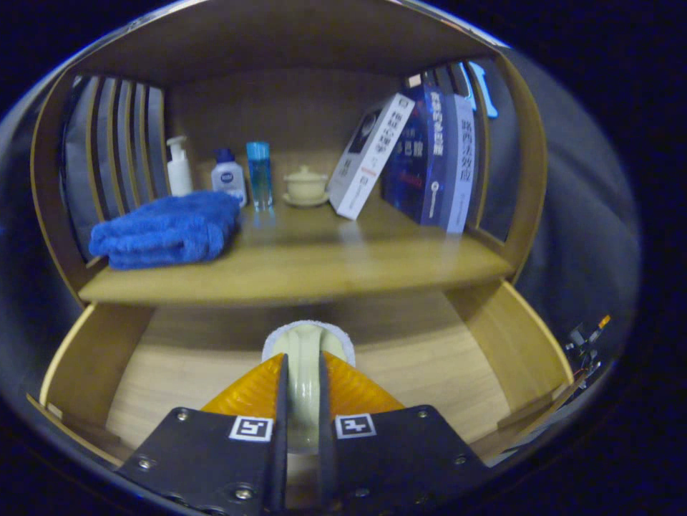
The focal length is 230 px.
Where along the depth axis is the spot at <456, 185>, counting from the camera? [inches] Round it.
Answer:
I'd estimate 12 in.
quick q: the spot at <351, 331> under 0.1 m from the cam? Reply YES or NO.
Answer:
NO
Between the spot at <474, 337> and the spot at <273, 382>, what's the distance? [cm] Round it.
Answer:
Straight line: 29 cm.
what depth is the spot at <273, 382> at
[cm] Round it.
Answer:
Looks like 10 cm.
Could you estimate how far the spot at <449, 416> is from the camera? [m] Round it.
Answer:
It's 0.17 m away.
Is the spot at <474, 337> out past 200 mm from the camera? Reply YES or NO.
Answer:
YES
